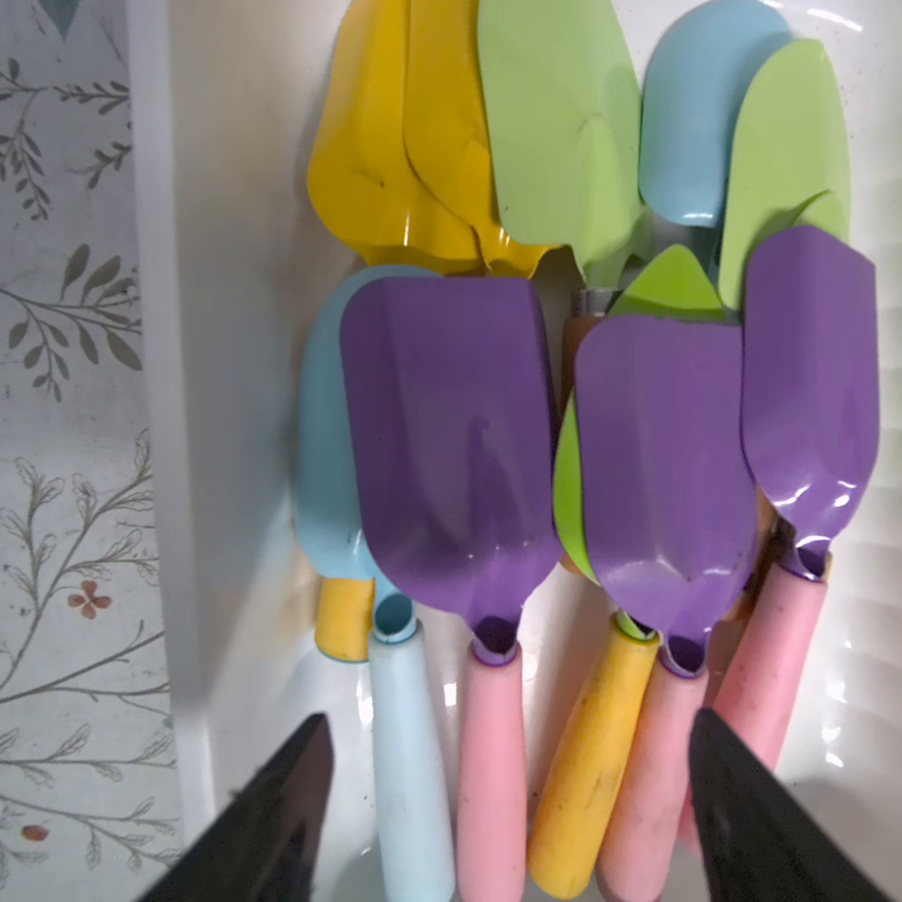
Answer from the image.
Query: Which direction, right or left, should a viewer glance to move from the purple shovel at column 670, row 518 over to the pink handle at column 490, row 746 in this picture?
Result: left
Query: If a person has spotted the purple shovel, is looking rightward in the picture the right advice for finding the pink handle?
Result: no
